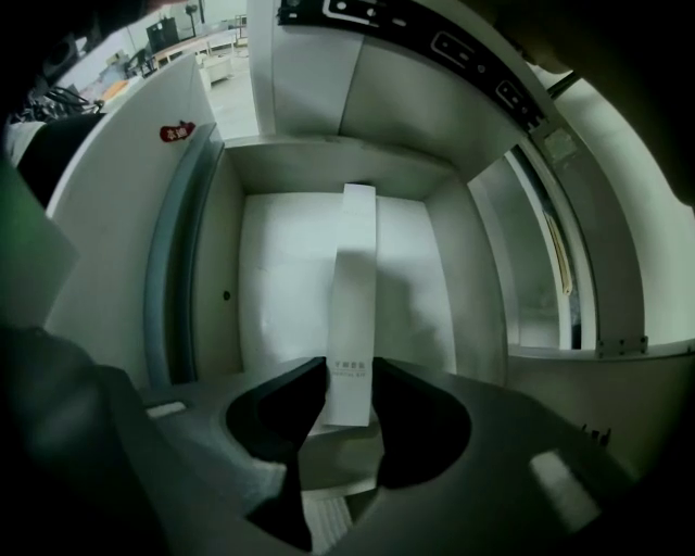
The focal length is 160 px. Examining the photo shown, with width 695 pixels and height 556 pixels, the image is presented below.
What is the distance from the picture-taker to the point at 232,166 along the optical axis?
11.1 centimetres

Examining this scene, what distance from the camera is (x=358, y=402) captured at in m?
0.098

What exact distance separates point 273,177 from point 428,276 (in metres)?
0.186

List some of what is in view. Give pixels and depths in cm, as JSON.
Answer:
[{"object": "long white carton", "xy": [353, 299], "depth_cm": 11.8}, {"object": "pulled-out drawer", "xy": [277, 283], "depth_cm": 13.8}]

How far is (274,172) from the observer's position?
13.0 cm

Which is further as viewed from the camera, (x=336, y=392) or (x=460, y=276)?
(x=460, y=276)

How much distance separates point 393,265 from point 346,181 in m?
0.097

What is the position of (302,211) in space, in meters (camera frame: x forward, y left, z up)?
(0.155, 0.045, 0.067)

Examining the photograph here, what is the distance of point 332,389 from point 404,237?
15.5 cm

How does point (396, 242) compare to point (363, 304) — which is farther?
point (396, 242)

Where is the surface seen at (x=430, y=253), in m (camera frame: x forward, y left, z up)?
(0.169, -0.092, 0.027)

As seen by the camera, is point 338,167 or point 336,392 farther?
point 338,167

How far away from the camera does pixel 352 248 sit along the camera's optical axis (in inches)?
5.09

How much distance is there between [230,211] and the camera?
0.119 meters

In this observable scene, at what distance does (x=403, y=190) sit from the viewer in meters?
0.165

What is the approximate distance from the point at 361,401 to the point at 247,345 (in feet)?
0.337

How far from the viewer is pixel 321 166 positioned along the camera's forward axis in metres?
0.133

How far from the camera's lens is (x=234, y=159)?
0.106 m
